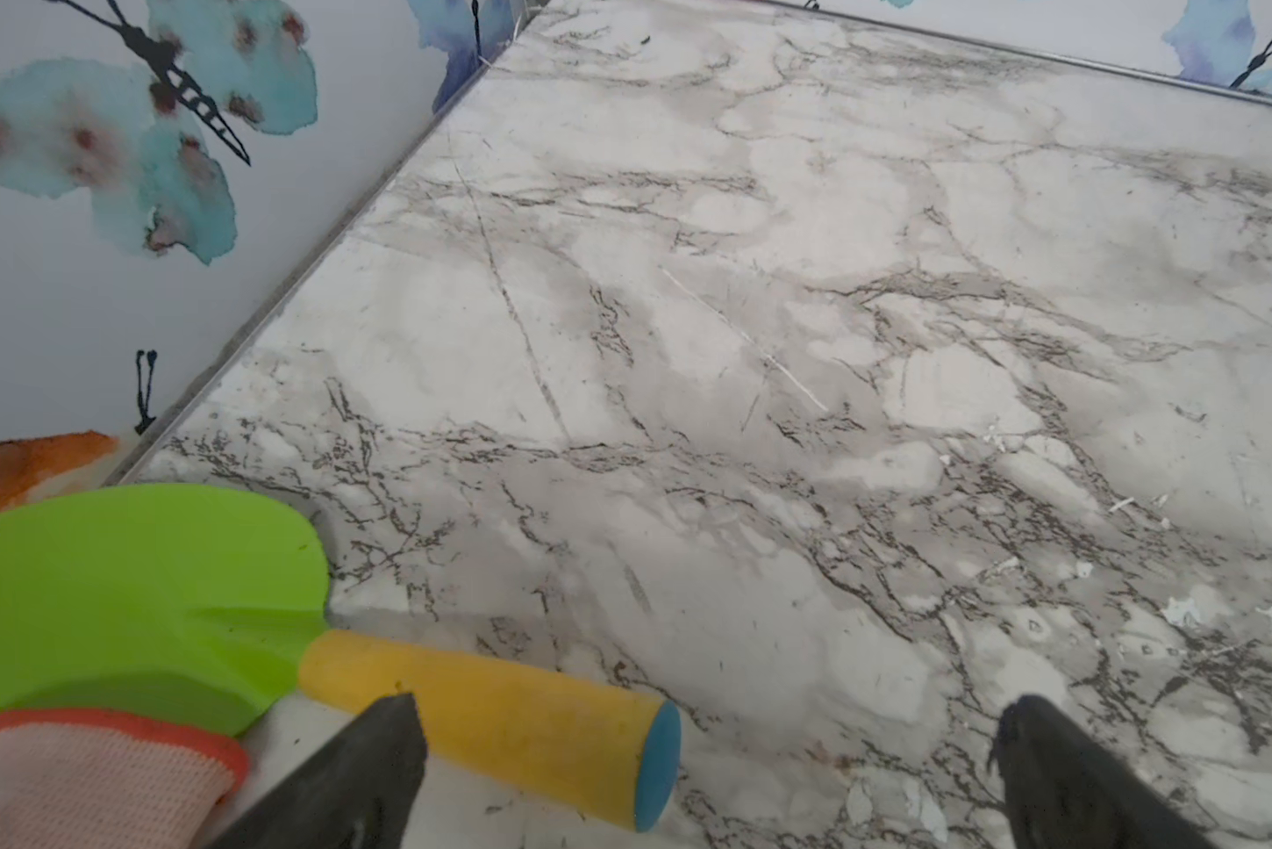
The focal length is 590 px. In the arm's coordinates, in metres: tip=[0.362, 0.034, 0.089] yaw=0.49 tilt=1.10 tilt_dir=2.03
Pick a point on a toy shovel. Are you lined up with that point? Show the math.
Toy shovel: pixel (139, 598)
Going straight down, the gripper lands at: (687, 761)
Error right in the image: about -0.160 m
Error up in the image: about 0.041 m
Image right, in the arm's axes = (cos(yaw), sin(yaw)) = (cos(0.49), sin(0.49)) = (0.882, 0.471)
Image up, in the arm's axes = (-sin(yaw), cos(yaw)) = (-0.471, 0.882)
Move = error right * image right + error up * image up = -0.160 * (0.882, 0.471) + 0.041 * (-0.471, 0.882) = (-0.160, -0.039) m
New position = tip + move = (0.362, 0.034) + (-0.160, -0.039) = (0.202, -0.005) m
Distance to move = sqrt((-0.160)^2 + (-0.039)^2) = 0.165 m
Lined up (within 0.02 m)? 0.165 >= 0.02, so no
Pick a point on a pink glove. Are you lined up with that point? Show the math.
Pink glove: pixel (75, 798)
Going straight down, the gripper lands at: (687, 761)
Error right in the image: about -0.146 m
Error up in the image: about -0.006 m
Image right, in the arm's axes = (cos(yaw), sin(yaw)) = (cos(0.49), sin(0.49)) = (0.882, 0.471)
Image up, in the arm's axes = (-sin(yaw), cos(yaw)) = (-0.471, 0.882)
Move = error right * image right + error up * image up = -0.146 * (0.882, 0.471) + (-0.006) * (-0.471, 0.882) = (-0.126, -0.074) m
New position = tip + move = (0.362, 0.034) + (-0.126, -0.074) = (0.236, -0.040) m
Distance to move = sqrt((-0.126)^2 + (-0.074)^2) = 0.146 m
Lined up (within 0.02 m)? 0.146 >= 0.02, so no
